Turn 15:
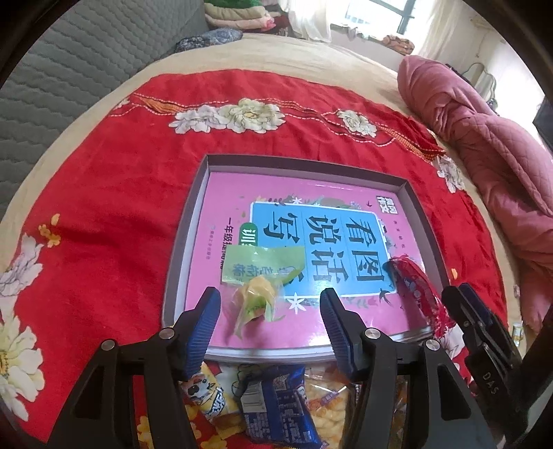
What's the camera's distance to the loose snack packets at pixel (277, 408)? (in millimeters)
Around 115 mm

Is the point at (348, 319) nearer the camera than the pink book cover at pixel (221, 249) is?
Yes

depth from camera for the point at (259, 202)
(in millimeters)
Around 248 mm

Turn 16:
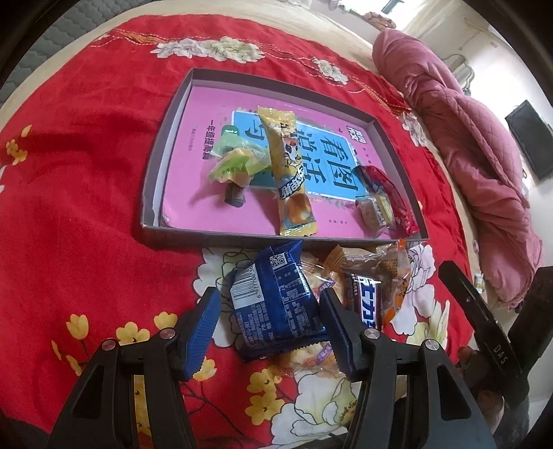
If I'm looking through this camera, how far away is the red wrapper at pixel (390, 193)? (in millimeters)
Around 226 mm

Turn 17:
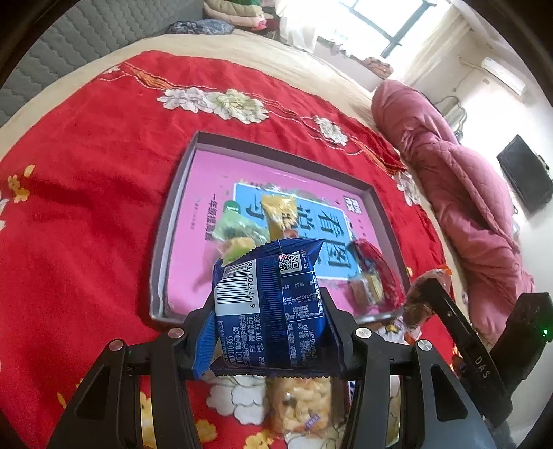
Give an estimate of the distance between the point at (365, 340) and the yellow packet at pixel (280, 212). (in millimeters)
Around 136 mm

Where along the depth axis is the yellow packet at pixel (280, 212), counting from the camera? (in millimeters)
Around 187 mm

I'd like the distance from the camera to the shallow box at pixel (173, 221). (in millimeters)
Around 186 mm

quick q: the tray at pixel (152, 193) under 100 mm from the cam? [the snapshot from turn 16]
No

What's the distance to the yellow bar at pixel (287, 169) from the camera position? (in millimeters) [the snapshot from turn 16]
Around 161 mm

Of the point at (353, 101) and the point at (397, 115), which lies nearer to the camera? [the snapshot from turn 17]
The point at (397, 115)

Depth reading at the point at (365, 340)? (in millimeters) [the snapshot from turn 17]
Around 68 mm

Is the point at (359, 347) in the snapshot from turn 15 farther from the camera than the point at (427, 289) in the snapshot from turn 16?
No

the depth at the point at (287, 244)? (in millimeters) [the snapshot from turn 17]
Around 107 mm

